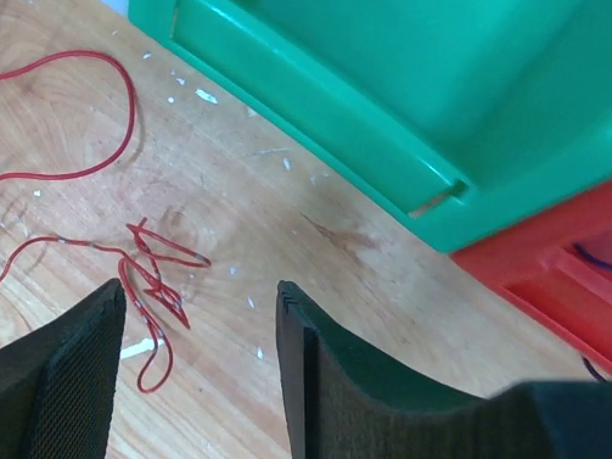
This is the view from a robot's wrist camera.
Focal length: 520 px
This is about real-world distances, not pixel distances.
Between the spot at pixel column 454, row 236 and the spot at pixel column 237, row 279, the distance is 8.3 cm.
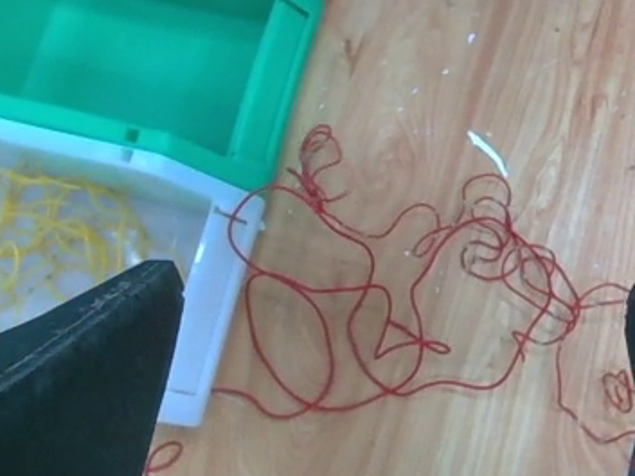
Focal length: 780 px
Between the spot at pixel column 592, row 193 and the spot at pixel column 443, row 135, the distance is 9.0 cm.
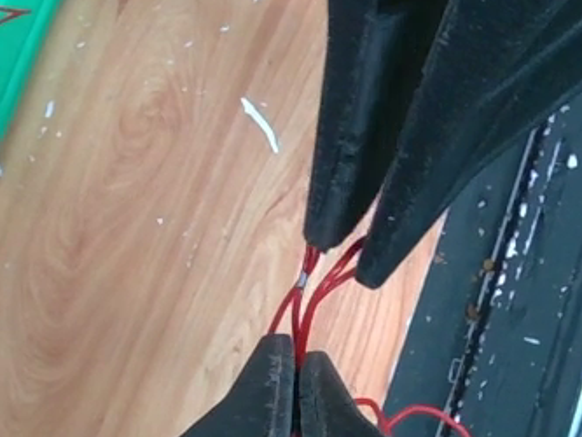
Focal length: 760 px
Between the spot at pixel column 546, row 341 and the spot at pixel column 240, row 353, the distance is 16.6 cm.
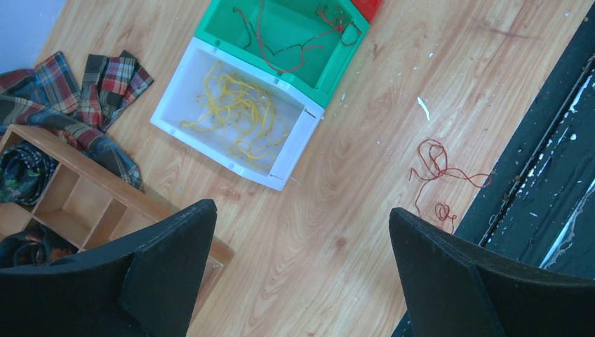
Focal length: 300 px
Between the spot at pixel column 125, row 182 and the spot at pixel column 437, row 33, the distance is 47.9 cm.
